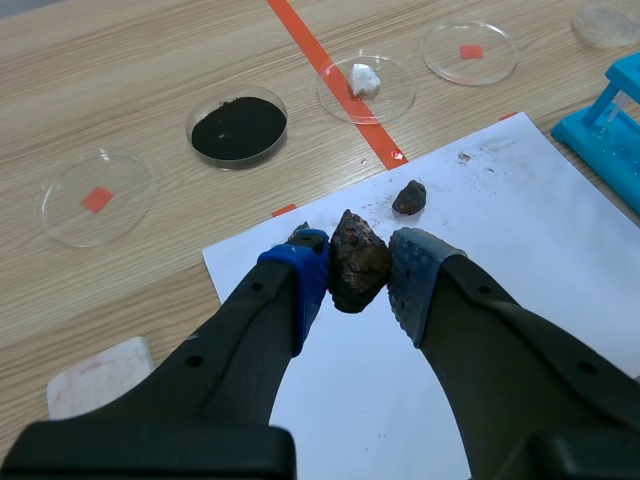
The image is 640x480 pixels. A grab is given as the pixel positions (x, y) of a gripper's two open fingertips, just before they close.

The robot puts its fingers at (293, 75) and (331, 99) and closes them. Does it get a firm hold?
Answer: No

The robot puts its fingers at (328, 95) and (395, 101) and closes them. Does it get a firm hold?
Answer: No

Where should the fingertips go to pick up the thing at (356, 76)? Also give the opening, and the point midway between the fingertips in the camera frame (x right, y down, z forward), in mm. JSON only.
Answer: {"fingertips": [[339, 71], [388, 97]], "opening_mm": 57, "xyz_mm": [37, -151, 363]}

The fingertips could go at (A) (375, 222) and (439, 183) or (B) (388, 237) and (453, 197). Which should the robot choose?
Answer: A

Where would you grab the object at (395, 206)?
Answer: [[391, 188], [430, 219]]

